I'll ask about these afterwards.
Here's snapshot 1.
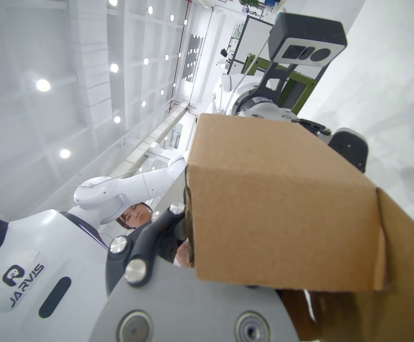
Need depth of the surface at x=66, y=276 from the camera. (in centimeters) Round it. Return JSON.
{"result_cm": 25}
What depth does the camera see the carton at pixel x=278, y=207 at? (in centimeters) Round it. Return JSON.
{"result_cm": 6}
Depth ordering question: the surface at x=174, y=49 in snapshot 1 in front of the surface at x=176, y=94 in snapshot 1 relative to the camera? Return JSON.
{"result": true}
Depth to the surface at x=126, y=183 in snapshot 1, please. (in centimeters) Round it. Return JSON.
{"result_cm": 47}
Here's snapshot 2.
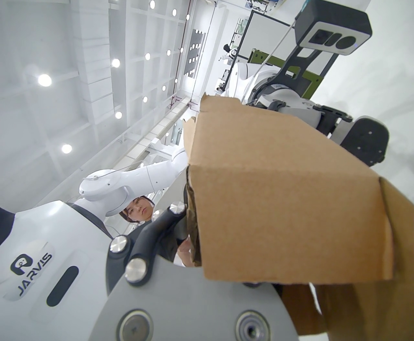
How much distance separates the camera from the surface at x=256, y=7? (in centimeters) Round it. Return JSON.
{"result_cm": 374}
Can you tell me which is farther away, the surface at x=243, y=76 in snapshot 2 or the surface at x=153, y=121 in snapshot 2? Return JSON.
{"result": "surface at x=153, y=121 in snapshot 2"}
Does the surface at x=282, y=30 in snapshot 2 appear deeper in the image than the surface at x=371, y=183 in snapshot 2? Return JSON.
{"result": true}
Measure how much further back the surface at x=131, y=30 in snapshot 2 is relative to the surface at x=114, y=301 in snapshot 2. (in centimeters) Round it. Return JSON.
{"result_cm": 380}
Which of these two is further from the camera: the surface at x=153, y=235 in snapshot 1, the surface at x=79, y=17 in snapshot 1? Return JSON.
{"result": "surface at x=79, y=17 in snapshot 1"}
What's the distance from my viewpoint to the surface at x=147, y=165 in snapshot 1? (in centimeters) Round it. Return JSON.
{"result_cm": 522}
